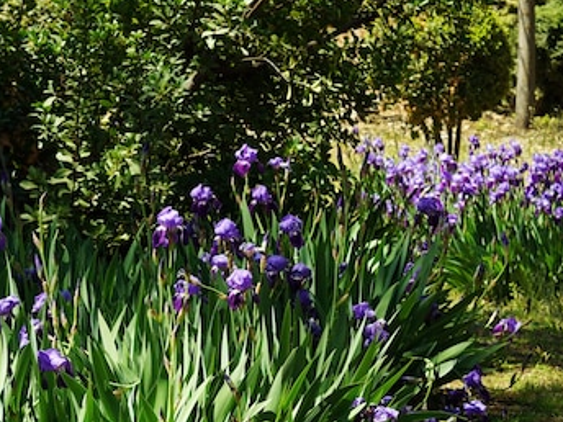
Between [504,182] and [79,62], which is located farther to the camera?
[504,182]

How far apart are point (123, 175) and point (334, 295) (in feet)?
4.13

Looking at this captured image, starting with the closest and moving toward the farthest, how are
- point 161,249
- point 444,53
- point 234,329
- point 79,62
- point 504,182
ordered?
point 234,329 → point 161,249 → point 79,62 → point 504,182 → point 444,53

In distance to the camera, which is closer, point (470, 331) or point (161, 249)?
point (161, 249)

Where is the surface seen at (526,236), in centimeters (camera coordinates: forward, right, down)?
(680, 147, 15)

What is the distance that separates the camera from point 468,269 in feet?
22.2

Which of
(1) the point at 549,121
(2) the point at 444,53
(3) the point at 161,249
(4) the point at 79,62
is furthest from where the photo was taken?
(1) the point at 549,121

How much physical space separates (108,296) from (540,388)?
2225 mm

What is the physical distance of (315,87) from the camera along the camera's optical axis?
5264 mm

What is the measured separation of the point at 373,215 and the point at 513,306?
1.88m

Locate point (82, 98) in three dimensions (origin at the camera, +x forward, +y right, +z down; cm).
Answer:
(505, -90, -51)

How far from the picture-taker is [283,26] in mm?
5729

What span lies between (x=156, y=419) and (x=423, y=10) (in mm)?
3498

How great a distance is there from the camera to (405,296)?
4521 mm

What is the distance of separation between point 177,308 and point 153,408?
425mm

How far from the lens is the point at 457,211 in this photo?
714cm

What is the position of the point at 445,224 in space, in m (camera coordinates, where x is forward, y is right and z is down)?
(5.20, 0.76, 0.06)

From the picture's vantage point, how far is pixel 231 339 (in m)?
3.66

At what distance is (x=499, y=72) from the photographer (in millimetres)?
14264

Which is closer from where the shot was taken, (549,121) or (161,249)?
(161,249)

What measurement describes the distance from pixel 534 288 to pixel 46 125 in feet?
10.4

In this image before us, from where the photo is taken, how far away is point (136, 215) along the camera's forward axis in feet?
16.8

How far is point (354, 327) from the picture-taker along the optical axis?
4.04m
